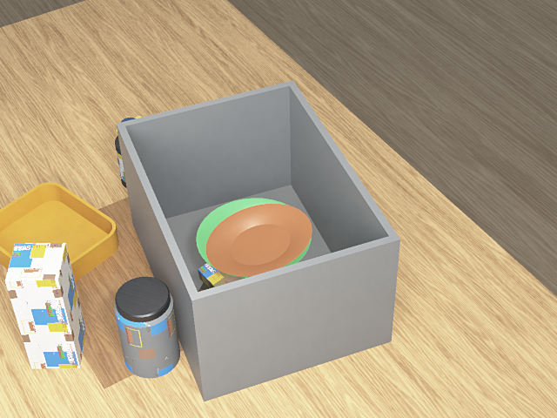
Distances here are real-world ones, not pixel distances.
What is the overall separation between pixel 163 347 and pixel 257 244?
22.3cm

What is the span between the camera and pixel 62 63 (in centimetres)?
208.7

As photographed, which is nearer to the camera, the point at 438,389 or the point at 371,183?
the point at 438,389

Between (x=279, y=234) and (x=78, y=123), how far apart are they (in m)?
0.58

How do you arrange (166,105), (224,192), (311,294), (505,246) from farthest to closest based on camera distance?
(505,246), (166,105), (224,192), (311,294)

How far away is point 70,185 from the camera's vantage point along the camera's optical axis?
1.80 m

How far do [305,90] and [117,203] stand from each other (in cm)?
46.7

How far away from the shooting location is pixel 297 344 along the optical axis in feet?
4.75

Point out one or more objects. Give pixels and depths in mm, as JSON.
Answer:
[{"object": "jar", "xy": [147, 326], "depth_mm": 1402}, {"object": "tray", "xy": [58, 224], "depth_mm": 1728}]

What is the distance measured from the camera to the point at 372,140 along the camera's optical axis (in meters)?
1.88

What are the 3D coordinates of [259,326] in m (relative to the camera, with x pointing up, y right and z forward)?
(-0.163, -0.026, 1.390)

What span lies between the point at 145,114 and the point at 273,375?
0.69 metres

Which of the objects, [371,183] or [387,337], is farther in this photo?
[371,183]

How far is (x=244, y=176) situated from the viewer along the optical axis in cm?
173.6

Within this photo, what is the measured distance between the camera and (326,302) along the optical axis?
55.49 inches

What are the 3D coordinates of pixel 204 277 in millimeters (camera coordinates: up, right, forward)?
(-105, -115, 1547)

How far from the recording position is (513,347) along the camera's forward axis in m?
1.52

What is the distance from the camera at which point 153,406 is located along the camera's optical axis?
1.45m
